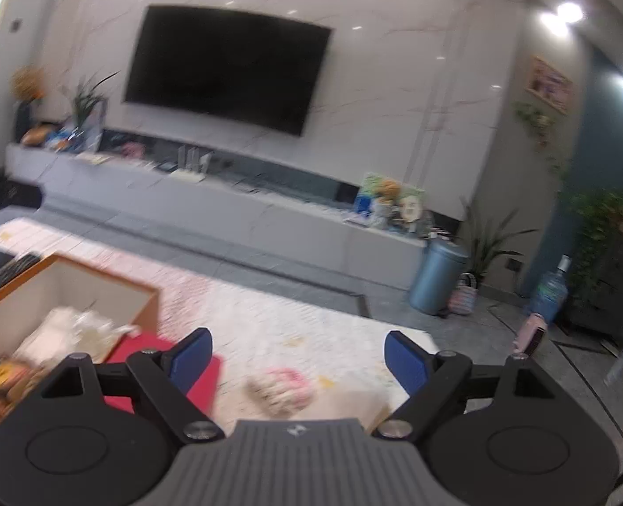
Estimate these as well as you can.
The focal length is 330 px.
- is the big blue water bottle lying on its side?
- No, it's standing upright.
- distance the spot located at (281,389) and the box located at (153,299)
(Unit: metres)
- 0.21 m
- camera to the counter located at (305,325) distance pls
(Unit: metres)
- 0.65 m
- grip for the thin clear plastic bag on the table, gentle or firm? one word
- Gentle
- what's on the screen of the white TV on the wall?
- The TV is black, not white, and its screen looks blank.
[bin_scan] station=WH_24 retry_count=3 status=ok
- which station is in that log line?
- WH_24
